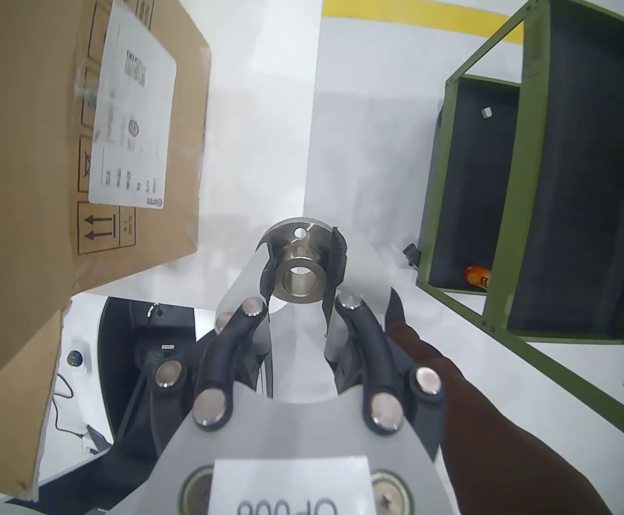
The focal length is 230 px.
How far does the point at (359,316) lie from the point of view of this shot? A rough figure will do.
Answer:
82 millimeters
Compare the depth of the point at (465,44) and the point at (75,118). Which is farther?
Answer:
the point at (465,44)
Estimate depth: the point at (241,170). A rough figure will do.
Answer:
268 millimeters
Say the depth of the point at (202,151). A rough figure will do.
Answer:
265 millimeters
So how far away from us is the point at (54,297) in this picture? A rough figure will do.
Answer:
118 millimeters
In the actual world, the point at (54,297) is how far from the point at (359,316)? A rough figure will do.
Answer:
156 millimeters
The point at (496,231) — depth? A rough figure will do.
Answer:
718 millimeters
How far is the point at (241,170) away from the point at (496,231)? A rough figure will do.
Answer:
831 millimeters
